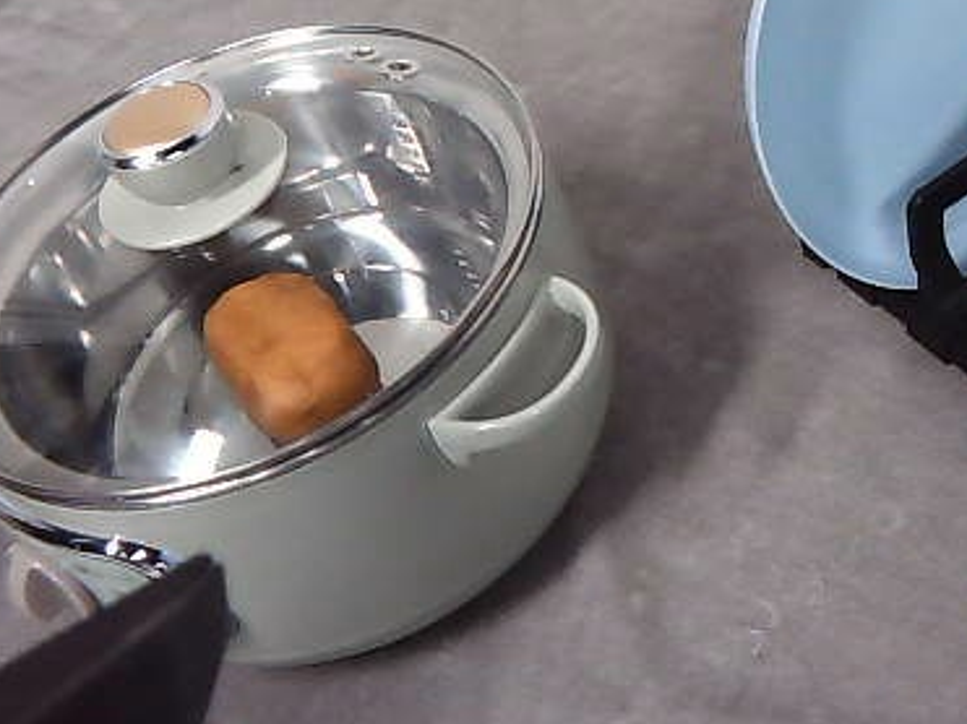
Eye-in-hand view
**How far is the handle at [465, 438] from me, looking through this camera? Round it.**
The depth is 38 cm.

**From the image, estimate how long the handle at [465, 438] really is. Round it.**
Somewhere around 7 cm.

